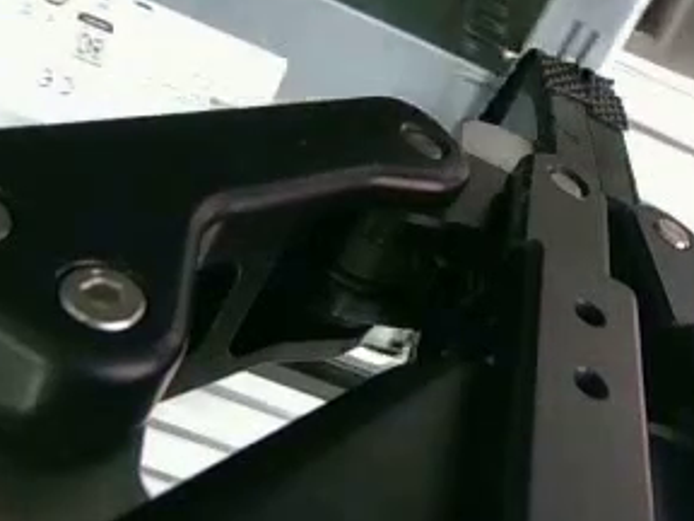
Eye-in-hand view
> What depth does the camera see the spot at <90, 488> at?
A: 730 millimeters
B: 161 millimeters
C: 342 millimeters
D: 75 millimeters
D
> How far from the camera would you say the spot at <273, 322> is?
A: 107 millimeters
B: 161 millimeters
A
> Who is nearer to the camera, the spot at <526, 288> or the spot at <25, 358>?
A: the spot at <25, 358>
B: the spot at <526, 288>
A
